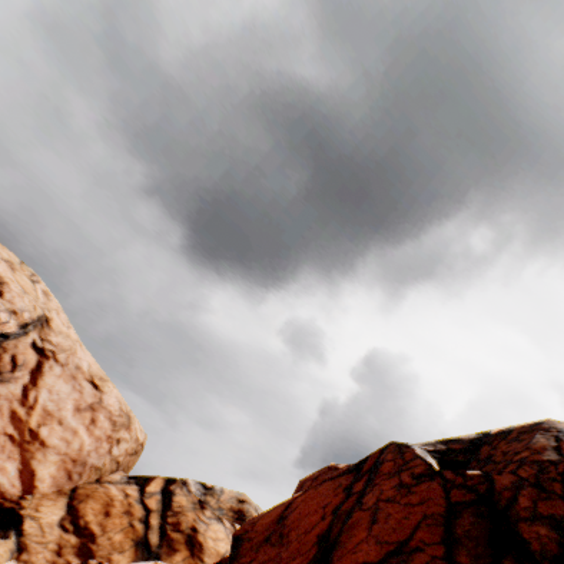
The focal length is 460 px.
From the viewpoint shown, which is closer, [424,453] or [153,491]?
[424,453]

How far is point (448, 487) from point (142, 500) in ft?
110

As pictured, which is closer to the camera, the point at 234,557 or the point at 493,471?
the point at 493,471

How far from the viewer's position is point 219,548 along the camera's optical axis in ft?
110

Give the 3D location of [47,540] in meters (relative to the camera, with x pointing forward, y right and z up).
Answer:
(30.11, -16.18, -17.98)

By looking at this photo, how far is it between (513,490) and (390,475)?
119 inches

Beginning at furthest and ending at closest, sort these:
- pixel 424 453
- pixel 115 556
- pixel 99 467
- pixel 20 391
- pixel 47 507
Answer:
1. pixel 99 467
2. pixel 20 391
3. pixel 47 507
4. pixel 115 556
5. pixel 424 453

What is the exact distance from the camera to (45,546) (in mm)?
29624

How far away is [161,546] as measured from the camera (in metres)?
32.0

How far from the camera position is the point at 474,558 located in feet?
26.1

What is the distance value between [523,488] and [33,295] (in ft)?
135

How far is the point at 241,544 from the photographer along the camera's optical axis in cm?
1309

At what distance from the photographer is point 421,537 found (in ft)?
27.7

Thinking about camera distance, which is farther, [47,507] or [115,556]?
[47,507]

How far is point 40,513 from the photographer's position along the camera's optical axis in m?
31.9

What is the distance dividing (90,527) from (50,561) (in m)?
3.71

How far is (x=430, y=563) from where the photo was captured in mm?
7841

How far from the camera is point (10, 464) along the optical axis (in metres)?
33.2

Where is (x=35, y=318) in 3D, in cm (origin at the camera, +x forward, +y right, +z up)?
(3799, -2043, -324)

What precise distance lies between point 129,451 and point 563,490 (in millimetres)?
39933

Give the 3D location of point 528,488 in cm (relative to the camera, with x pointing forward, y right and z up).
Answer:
(895, 507, -427)

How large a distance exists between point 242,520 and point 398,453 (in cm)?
3342

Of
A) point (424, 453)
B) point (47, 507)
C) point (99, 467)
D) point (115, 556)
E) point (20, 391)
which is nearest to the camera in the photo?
point (424, 453)
